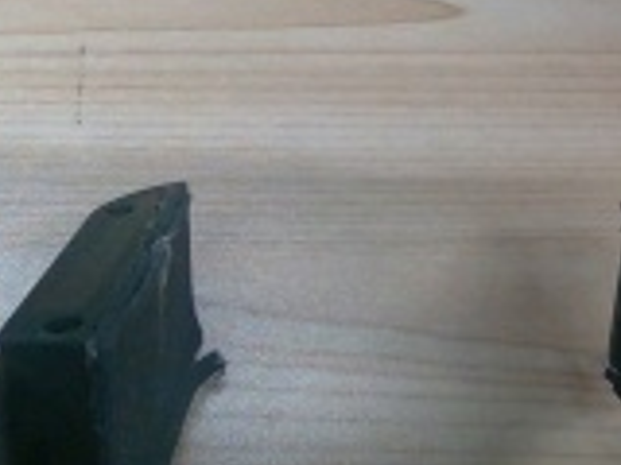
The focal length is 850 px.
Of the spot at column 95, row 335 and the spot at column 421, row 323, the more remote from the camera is the spot at column 421, row 323.
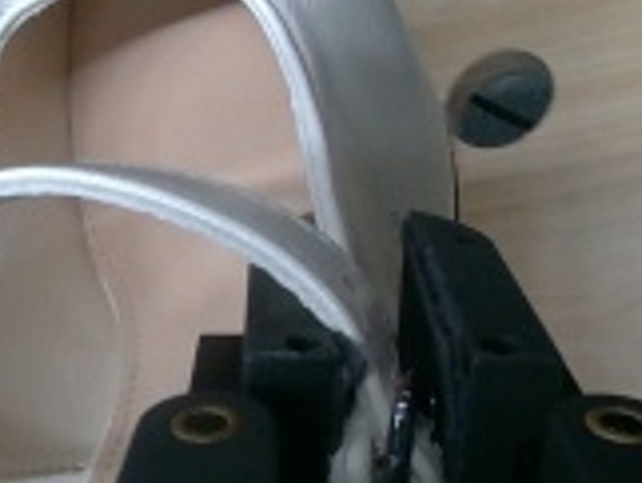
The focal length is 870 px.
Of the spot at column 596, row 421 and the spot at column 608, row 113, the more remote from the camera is the spot at column 608, row 113.
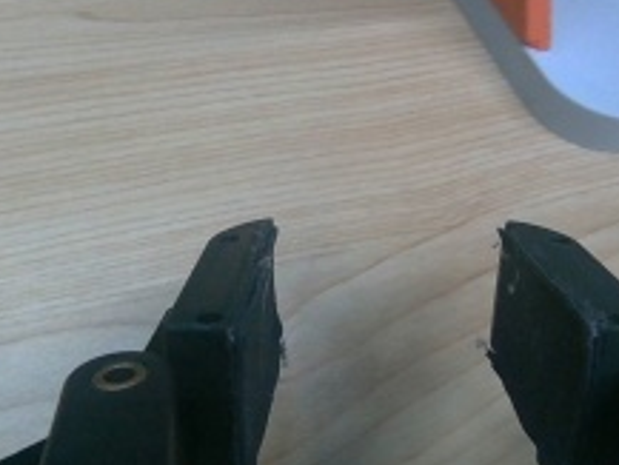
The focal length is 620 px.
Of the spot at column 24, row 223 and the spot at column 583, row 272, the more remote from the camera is the spot at column 24, row 223.
